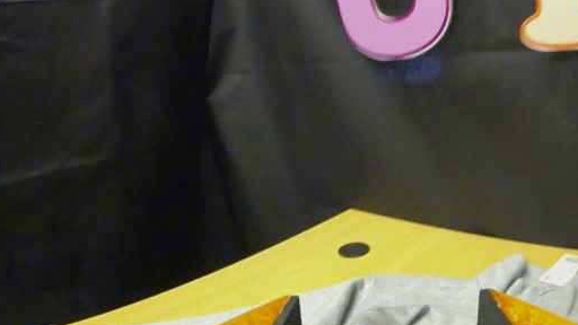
how far apart point (175, 264) and point (316, 157)
I need it in centimeters. Answer in JSON.

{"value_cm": 57.9}

How far off is point (476, 228) from whoever took this picture? I need it in centimeters. Answer in JSON.

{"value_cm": 55.3}

Is point (316, 157) in front of point (175, 264), as seen from the camera? Answer in JSON.

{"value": true}

what's the real distance point (383, 252) to point (318, 185)
I need it in centimeters. Answer in JSON.

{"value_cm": 28.4}

distance from camera to point (318, 185)? I need it in centimeters. Answer in JSON.

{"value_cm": 84.6}

Need the farther of point (439, 111) and point (509, 60) from the camera. Answer in JSON.

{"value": "point (439, 111)"}

Tell me how far into the scene point (383, 252) sits, measured from the camera. I need it in centimeters. Answer in JSON.

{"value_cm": 60.4}

